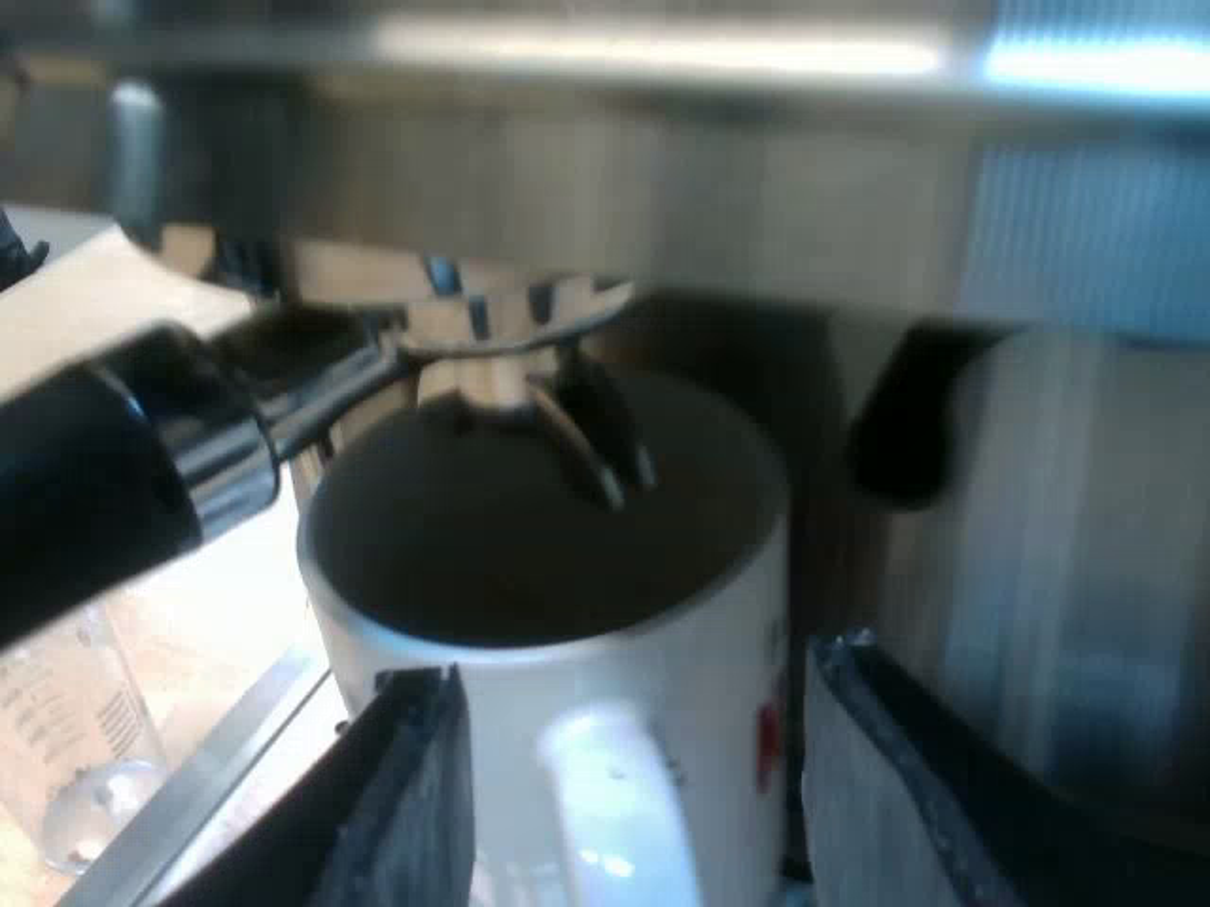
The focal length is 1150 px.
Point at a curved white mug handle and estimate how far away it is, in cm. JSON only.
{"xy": [628, 845], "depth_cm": 15.5}
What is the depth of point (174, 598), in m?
0.417
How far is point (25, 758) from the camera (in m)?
0.299
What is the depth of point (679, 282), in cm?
8.5
